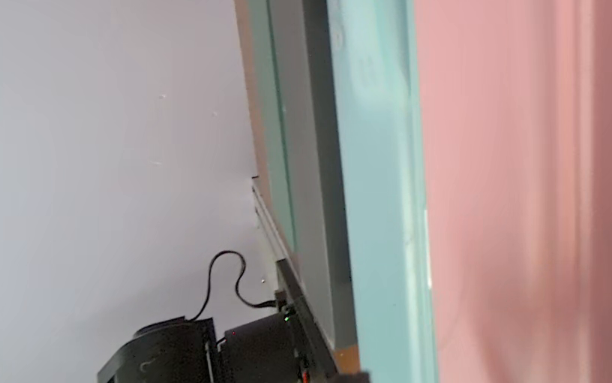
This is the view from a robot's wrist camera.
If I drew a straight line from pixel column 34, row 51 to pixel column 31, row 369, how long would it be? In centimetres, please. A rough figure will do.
38 cm
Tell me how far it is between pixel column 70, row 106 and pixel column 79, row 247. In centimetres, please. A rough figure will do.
17 cm
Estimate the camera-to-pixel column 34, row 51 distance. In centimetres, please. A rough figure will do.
68 cm
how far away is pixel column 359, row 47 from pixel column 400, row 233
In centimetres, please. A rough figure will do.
6 cm
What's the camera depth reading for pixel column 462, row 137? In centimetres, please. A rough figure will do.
10 cm
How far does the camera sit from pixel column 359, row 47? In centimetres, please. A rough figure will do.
16 cm
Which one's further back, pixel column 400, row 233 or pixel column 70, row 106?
Pixel column 70, row 106
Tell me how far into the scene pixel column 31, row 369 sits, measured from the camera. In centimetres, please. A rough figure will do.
83 cm
